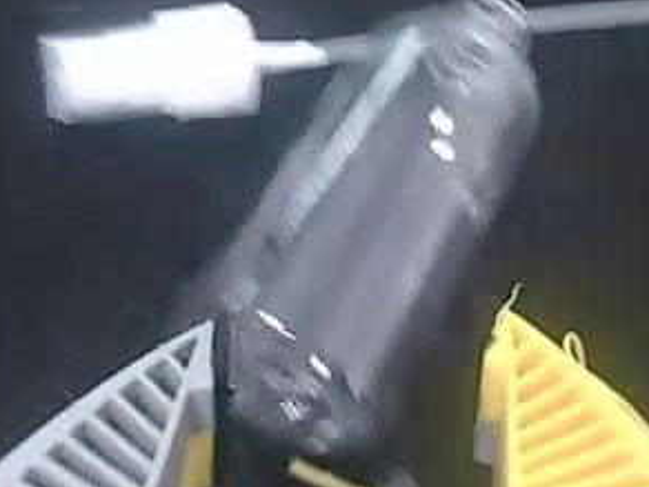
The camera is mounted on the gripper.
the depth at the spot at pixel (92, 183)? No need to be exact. 23 cm from the camera.
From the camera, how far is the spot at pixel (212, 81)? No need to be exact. Its depth is about 24 cm.
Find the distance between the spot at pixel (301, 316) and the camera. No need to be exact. That's 18 cm.
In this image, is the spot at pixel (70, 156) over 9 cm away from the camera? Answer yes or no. Yes
